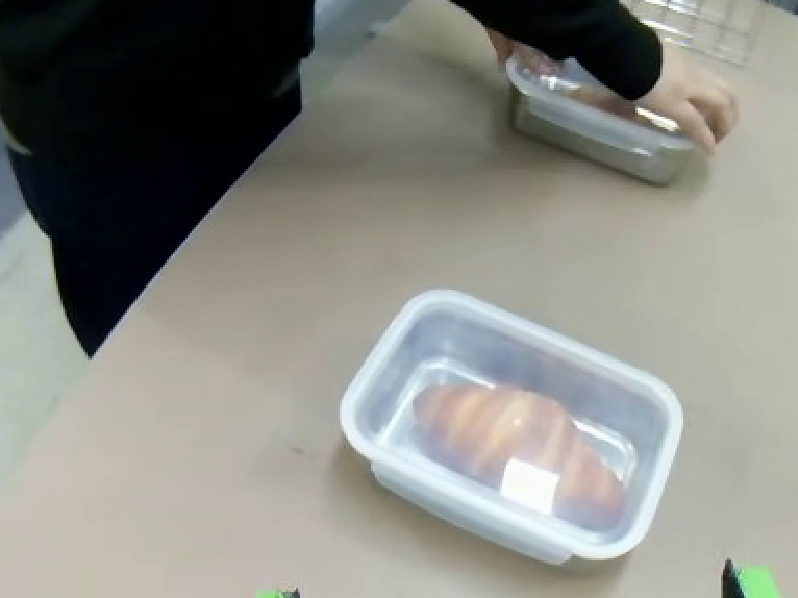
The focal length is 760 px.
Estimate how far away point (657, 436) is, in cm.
47.7
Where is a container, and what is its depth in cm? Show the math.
Pixel: (449, 344)
Opposite edges: (360, 367), (659, 495)
Size in the image = √((659 - 360)² + (495 - 367)²) = 325 px
Real size ≈ 19.7 cm
Distance from the camera = focal length · real size / size in the image = 760 · 19.7 / 325 = 46.1 cm
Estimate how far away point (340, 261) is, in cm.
56.8
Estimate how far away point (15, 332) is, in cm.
149.5
